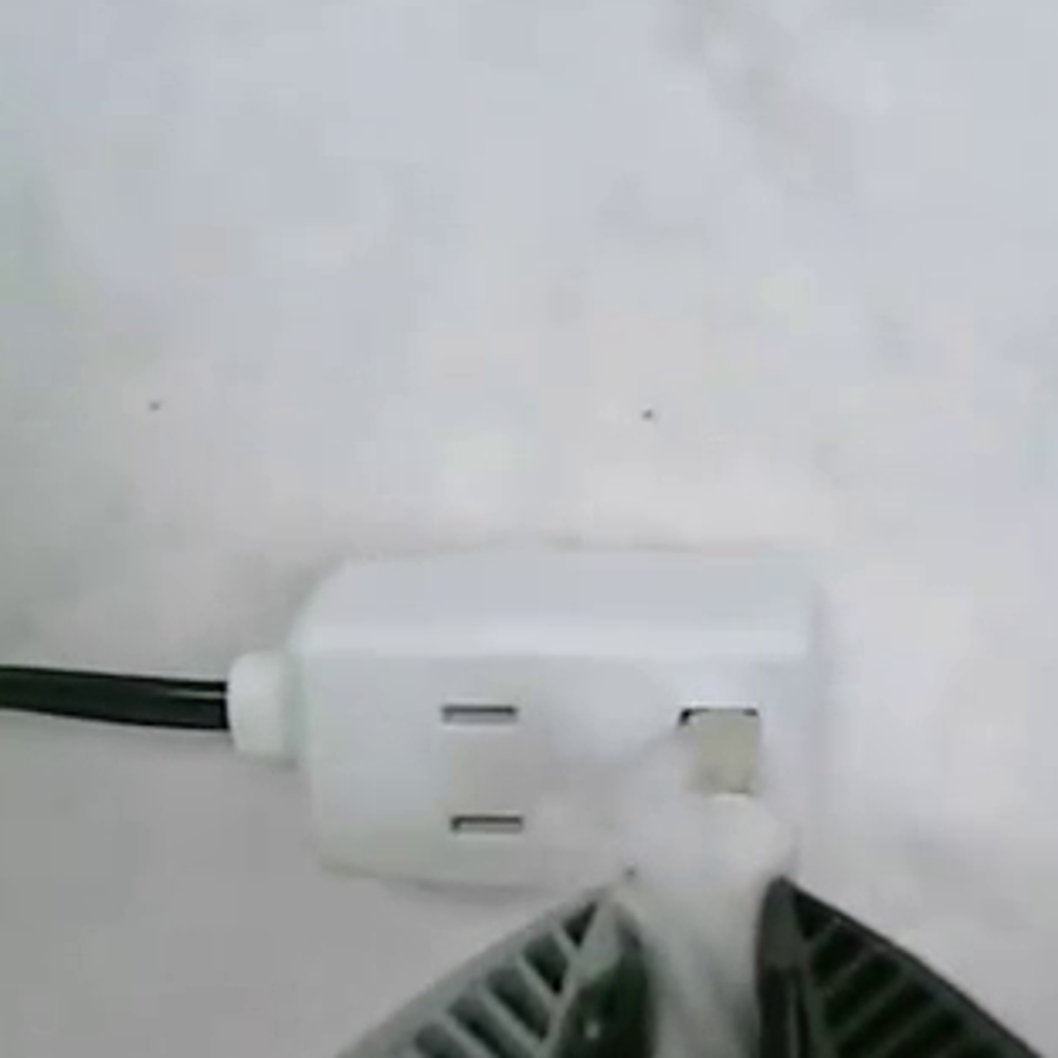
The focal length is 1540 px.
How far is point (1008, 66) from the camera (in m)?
0.110
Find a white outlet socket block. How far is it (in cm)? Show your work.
Pixel: (459, 700)
Edge pixels: (232, 717), (815, 717)
Apparent span = 815 - 232 = 583 px
Physical span ≈ 5.2 cm
Distance = focal length · physical span / apparent span = 1540 · 5.2 / 583 = 13.7 cm
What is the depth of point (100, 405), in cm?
12.3
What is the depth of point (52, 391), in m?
0.123
